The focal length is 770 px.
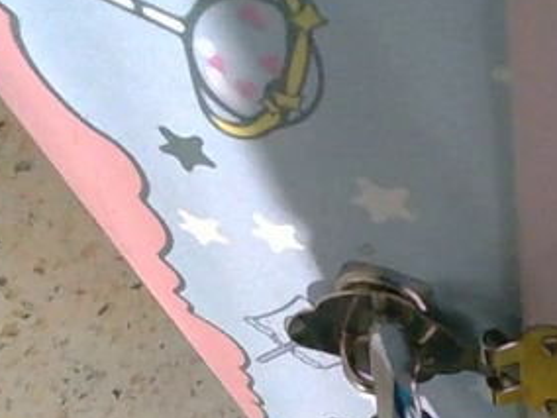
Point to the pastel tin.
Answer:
(371,20)

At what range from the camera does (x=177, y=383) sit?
0.603 ft

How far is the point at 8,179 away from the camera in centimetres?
13.2

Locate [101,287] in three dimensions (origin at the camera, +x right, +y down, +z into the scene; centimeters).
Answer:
(-3.4, 1.5, 15.5)

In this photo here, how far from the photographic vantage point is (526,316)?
0.283ft

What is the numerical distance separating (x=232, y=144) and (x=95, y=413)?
9.2 centimetres

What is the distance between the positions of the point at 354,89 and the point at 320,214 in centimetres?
2.4

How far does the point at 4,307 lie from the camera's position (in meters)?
0.14

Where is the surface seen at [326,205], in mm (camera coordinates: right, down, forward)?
(6, 0, 95)

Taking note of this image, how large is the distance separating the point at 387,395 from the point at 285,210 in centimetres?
3.1

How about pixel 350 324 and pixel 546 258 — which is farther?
pixel 350 324

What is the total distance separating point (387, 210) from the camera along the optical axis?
0.289 feet

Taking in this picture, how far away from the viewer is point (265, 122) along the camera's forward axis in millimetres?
90

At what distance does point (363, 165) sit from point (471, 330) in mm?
27

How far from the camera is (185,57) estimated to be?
89 mm

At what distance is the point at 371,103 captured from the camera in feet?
0.25
